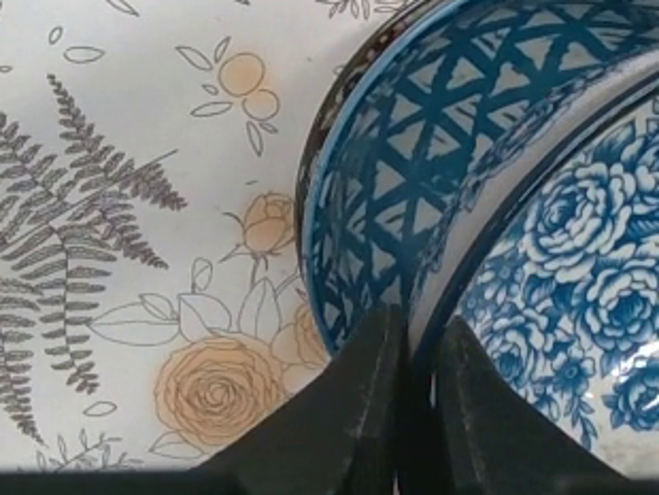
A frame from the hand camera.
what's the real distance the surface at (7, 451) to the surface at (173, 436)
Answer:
Straight line: 4.8 centimeters.
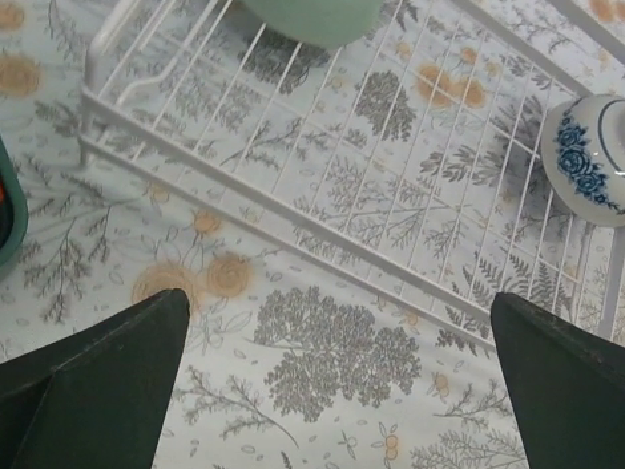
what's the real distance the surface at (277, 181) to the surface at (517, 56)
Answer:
Straight line: 30.1 centimeters.
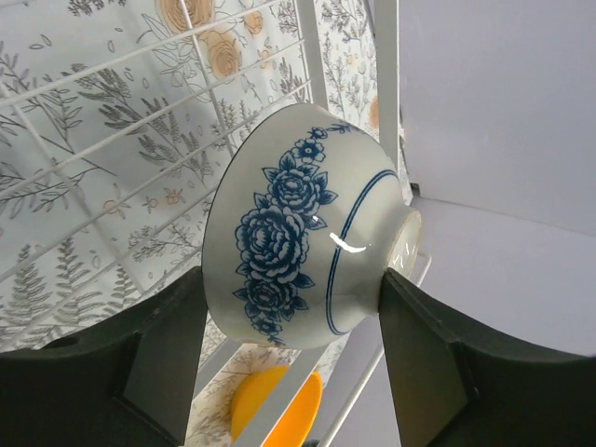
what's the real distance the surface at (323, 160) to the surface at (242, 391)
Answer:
Straight line: 30.0 centimeters.
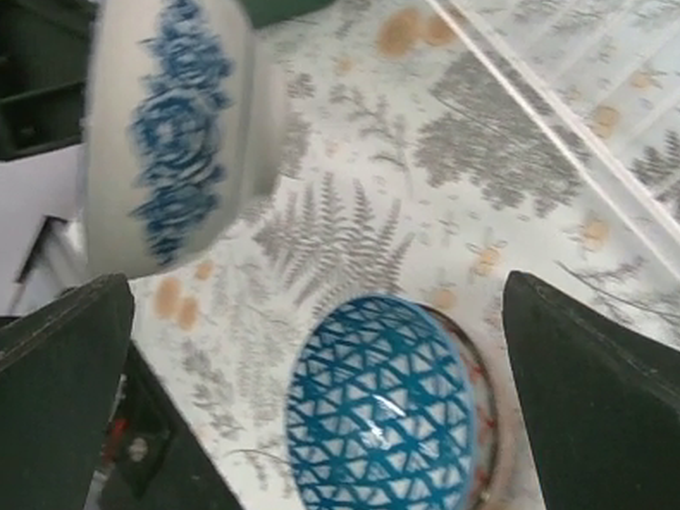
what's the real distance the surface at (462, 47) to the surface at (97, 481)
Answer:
Straight line: 47.2 centimeters.
